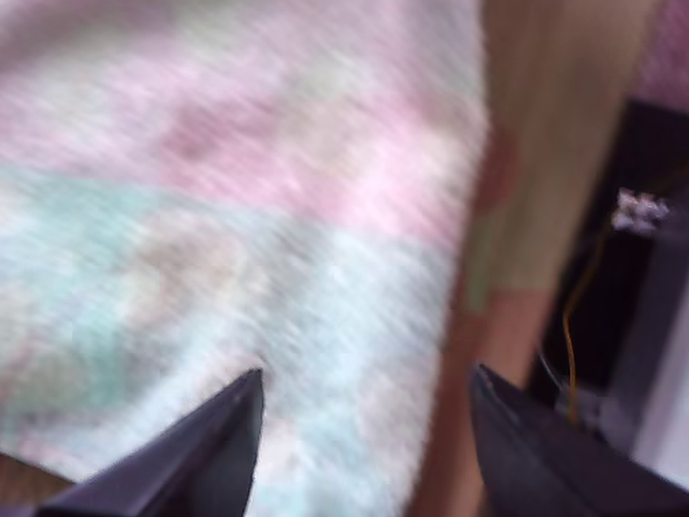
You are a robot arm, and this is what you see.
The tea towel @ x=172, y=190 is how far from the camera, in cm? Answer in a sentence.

In camera coordinates, the tea towel @ x=172, y=190 has a depth of 17.5 centimetres.

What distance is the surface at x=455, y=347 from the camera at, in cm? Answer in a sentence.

The distance between the lens and the surface at x=455, y=347 is 15.8 centimetres.

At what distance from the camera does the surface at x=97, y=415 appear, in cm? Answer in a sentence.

Seen from the camera, the surface at x=97, y=415 lies at a depth of 17.3 centimetres.

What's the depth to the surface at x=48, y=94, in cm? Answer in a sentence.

In this image, the depth of the surface at x=48, y=94 is roughly 18.3 centimetres.

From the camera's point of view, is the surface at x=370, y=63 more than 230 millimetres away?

No

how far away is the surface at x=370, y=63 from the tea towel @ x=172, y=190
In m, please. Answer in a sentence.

The straight-line distance between the tea towel @ x=172, y=190 and the surface at x=370, y=63 is 0.065 metres.

